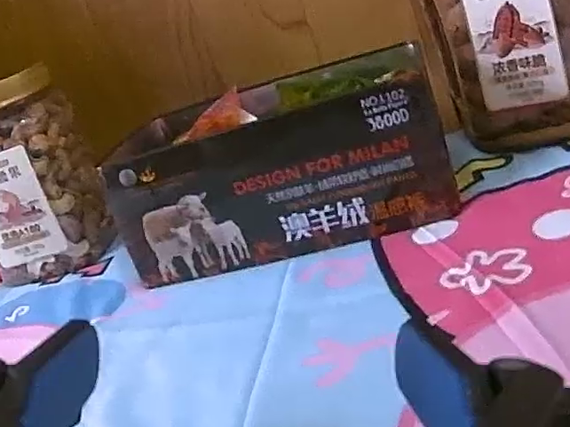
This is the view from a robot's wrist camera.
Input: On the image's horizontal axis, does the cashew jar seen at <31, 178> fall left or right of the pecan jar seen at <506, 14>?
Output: left
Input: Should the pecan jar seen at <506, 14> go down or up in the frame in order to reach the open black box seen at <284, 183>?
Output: down
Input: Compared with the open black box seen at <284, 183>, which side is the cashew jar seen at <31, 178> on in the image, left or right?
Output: left
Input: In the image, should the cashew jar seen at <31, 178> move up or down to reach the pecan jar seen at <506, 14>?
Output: up
